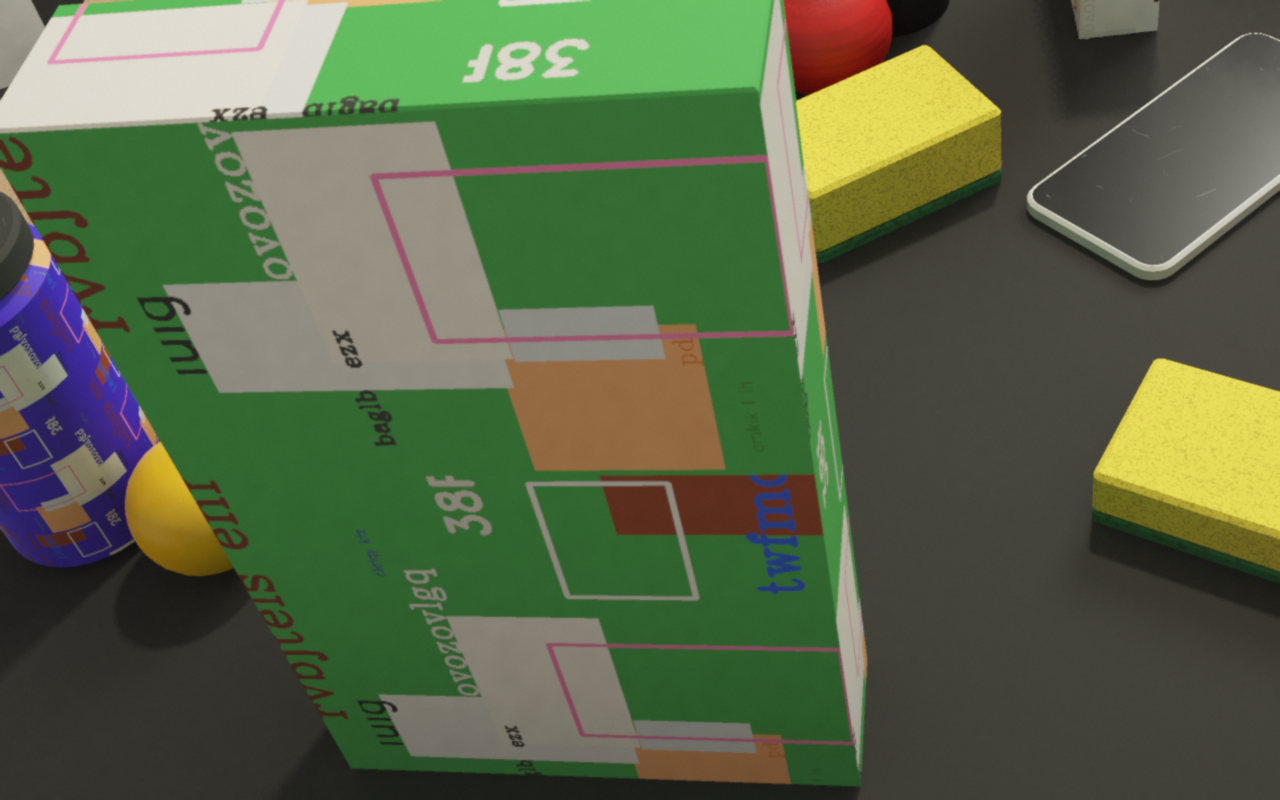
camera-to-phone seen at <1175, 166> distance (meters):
0.713
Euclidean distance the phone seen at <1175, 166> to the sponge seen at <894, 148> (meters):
0.123
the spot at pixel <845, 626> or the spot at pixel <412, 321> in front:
spot at pixel <412, 321>
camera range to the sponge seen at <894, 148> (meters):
0.703
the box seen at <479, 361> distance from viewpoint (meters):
0.416
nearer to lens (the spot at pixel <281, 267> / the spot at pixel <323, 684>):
spot at pixel <281, 267>
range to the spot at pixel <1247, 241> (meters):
0.688
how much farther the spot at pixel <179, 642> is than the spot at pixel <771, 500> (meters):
0.199
